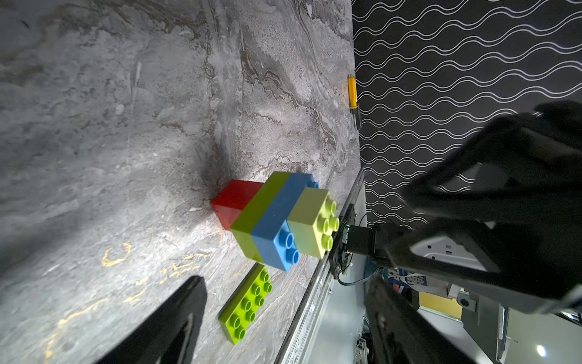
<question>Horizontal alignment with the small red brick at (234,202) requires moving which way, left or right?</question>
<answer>Left.</answer>
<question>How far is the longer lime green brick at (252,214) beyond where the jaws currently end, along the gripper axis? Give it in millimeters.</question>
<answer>55 millimeters.</answer>
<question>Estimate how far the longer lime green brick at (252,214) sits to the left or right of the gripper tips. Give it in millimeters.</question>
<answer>25 millimeters left.</answer>
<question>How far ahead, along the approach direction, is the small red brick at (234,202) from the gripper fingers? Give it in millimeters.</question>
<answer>76 millimeters.</answer>
